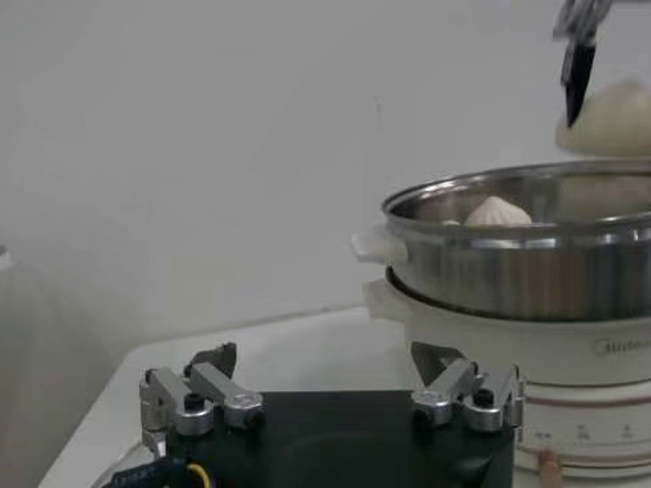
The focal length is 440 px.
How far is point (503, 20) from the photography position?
671mm

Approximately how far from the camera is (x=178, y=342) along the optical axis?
71.4cm

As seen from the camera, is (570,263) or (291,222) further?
(291,222)

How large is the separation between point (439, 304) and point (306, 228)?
0.379 metres

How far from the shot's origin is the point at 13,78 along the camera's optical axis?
0.614m

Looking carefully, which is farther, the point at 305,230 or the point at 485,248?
the point at 305,230

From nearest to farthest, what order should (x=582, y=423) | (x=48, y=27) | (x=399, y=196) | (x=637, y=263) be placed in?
(x=637, y=263)
(x=582, y=423)
(x=399, y=196)
(x=48, y=27)

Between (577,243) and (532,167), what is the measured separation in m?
0.272

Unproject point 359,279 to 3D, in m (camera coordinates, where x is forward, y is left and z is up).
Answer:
(0.750, -0.058, -0.060)

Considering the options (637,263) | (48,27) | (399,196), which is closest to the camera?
(637,263)

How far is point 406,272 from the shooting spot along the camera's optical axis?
404mm

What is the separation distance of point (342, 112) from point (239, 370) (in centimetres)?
41.6

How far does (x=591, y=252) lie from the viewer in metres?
0.296

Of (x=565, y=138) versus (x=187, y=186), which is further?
(x=187, y=186)

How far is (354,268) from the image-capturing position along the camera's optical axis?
745 millimetres

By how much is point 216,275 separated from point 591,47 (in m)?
0.582

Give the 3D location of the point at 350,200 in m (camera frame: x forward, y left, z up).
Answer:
(0.716, -0.040, 0.070)

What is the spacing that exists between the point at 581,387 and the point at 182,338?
0.595 metres

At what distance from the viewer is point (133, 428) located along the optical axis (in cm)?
50.9

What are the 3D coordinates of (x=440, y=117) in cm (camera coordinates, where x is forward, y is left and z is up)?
(69.8, -18.1, 19.9)

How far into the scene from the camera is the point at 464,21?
2.182 ft

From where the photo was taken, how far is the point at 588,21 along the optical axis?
308mm

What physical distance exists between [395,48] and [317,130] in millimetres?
168
